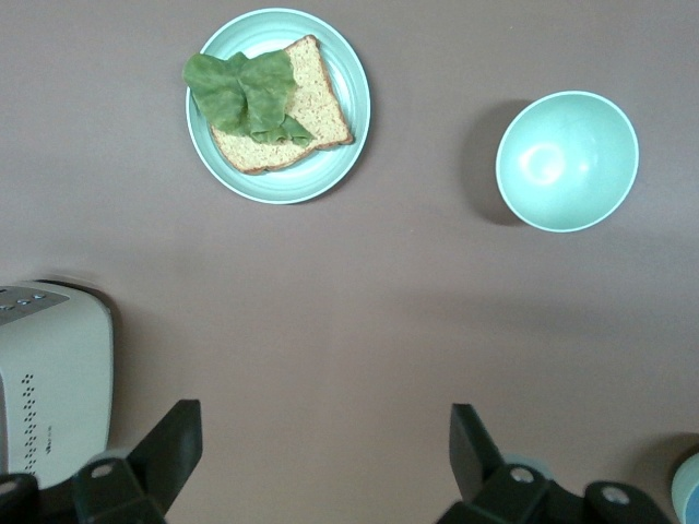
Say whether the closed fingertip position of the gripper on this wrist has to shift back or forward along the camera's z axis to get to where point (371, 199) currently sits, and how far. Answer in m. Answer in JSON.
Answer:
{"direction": "forward", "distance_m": 0.319}

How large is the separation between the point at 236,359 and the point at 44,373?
0.20 metres

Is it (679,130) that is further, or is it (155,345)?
(155,345)

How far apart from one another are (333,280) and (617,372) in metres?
0.36

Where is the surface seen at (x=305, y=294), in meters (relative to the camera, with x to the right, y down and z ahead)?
(-0.057, 0.033, 0.511)

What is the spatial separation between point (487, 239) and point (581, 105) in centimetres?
16.2

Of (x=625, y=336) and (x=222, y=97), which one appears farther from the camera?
(x=625, y=336)

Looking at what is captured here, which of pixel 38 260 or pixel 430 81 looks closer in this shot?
pixel 430 81

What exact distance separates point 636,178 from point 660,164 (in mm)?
28

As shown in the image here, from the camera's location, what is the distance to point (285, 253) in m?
0.50

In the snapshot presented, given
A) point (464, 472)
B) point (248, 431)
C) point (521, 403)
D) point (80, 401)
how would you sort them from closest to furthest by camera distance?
point (464, 472) → point (80, 401) → point (521, 403) → point (248, 431)

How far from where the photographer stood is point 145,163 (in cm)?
49.3

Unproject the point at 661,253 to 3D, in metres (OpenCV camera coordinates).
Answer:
(0.348, -0.015, 0.473)

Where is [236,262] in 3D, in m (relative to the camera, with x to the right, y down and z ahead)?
(-0.140, -0.005, 0.509)

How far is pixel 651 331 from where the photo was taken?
491 mm

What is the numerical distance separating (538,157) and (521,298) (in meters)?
0.16

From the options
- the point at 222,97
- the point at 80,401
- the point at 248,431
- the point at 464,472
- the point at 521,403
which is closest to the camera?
the point at 464,472

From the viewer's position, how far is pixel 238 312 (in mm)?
522

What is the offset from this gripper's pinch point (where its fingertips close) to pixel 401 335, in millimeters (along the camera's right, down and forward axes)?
(69, 21, 348)

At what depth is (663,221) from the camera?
46.6 cm

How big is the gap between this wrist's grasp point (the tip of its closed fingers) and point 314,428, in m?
0.41

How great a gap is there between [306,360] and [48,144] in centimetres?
40.1

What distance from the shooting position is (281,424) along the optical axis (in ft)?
1.80

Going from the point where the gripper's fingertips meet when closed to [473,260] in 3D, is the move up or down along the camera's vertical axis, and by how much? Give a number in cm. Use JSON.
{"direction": "up", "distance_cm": 7.0}

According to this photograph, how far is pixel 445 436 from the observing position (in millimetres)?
535

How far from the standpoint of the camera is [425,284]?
0.50m

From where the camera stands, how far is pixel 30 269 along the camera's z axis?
529 millimetres
